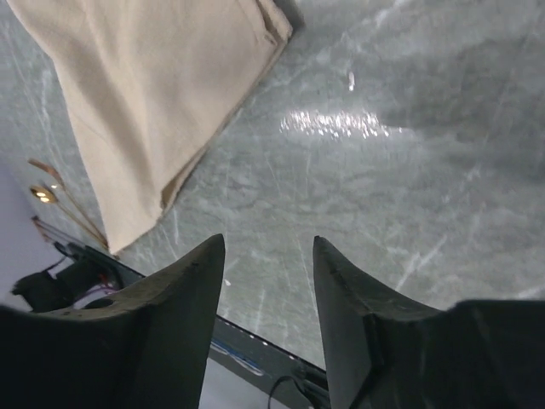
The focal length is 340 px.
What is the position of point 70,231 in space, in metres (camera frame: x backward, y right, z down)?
(-0.679, -0.426, 0.058)

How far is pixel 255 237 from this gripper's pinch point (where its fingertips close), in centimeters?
14.7

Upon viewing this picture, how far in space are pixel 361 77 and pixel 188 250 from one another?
0.287 metres

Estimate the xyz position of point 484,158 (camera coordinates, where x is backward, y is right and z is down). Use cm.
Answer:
(-15.5, 9.6, -2.1)

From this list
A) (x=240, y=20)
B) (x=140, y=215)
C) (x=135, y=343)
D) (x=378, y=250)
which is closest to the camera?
(x=135, y=343)

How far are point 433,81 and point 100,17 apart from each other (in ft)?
0.858

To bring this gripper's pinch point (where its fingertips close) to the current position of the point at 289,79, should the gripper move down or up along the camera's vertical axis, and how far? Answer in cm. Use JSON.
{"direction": "up", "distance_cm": 9.1}

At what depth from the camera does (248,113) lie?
0.753 ft

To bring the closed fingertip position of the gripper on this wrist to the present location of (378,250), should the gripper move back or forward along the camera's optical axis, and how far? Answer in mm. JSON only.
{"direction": "forward", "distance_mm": 71}

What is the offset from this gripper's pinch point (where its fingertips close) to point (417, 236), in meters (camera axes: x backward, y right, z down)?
(-0.048, 0.087, 0.001)

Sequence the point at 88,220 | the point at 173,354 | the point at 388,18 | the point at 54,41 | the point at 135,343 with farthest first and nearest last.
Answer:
1. the point at 88,220
2. the point at 54,41
3. the point at 388,18
4. the point at 173,354
5. the point at 135,343

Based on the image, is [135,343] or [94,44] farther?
[94,44]

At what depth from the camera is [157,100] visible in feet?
0.923

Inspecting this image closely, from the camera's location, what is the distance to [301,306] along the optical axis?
305 millimetres

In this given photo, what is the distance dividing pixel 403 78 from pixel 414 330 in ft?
0.476

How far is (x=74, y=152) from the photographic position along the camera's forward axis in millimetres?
457

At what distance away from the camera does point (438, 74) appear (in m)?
0.150

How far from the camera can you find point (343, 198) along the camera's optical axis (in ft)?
0.710

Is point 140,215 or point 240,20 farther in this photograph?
point 140,215

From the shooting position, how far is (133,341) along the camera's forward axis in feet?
0.198

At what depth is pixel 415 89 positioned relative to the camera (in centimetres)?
15.9

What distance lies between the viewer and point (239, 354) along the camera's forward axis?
0.440 meters

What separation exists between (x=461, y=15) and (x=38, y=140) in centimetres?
59.4

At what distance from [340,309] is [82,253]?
0.722 m

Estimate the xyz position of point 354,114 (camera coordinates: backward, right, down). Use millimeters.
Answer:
(-183, 42, -48)

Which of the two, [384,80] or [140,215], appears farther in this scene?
[140,215]

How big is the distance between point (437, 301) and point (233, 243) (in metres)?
0.183
